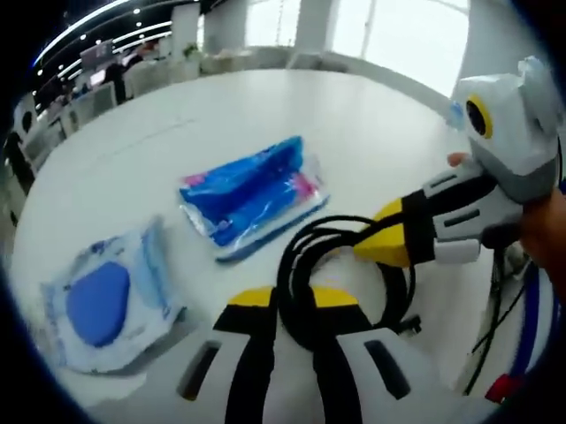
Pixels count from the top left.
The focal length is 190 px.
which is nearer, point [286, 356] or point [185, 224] Point [286, 356]
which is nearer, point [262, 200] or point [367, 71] Point [262, 200]
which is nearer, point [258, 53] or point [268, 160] Point [268, 160]
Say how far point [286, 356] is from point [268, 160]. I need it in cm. 16.6 cm
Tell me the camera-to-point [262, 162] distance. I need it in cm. 17.1 cm
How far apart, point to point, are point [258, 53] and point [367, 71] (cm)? 129.3 cm
